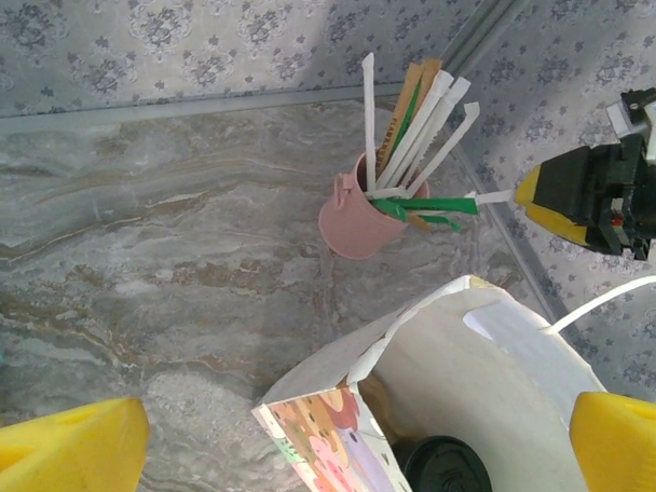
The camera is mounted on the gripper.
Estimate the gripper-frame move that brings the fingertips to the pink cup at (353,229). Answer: 0.3 centimeters to the left, 10.8 centimeters down, 39.0 centimeters forward.
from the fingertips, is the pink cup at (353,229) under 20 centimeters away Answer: No.
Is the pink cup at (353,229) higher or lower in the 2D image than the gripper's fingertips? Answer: Higher.
